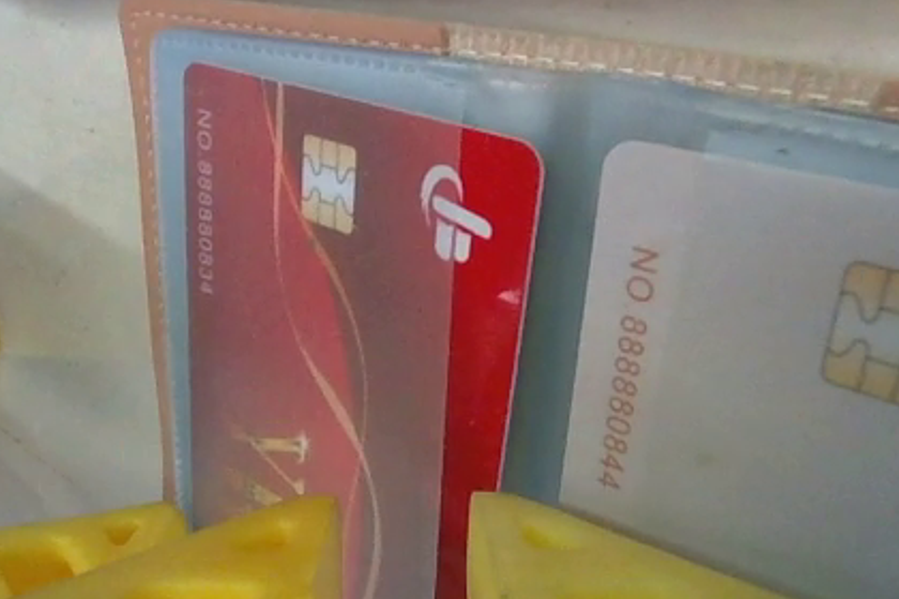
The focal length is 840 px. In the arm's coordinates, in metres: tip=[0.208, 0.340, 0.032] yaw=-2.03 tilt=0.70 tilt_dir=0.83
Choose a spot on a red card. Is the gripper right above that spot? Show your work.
Red card: pixel (356, 321)
Spot straight below the gripper: (457, 496)
Offset right in the picture ≈ -0.015 m
Offset up in the picture ≈ 0.019 m
Picture right, in the arm's axes = (cos(yaw), sin(yaw)) = (cos(-2.03), sin(-2.03)) = (-0.443, -0.896)
Picture up, in the arm's axes = (-sin(yaw), cos(yaw)) = (0.896, -0.443)
Move = offset right · picture right + offset up · picture up = -0.015 · (-0.443, -0.896) + 0.019 · (0.896, -0.443) = (0.024, 0.005) m
New position = tip + move = (0.208, 0.340) + (0.024, 0.005) = (0.232, 0.345) m
Length of the move = √(0.024² + 0.005²) = 0.025 m
Lined up (within 0.02 m)? 0.025 ≥ 0.02, so no
